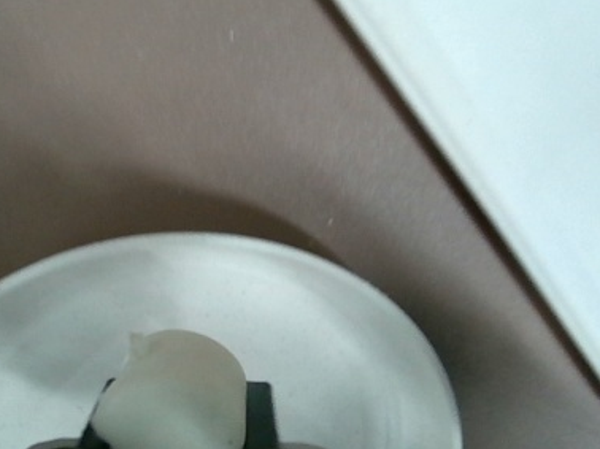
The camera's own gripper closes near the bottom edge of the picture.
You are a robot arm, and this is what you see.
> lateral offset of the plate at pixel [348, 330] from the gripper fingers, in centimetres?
right 5.0
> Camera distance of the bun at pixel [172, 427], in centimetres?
12.4
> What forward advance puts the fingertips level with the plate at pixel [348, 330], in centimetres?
3.7
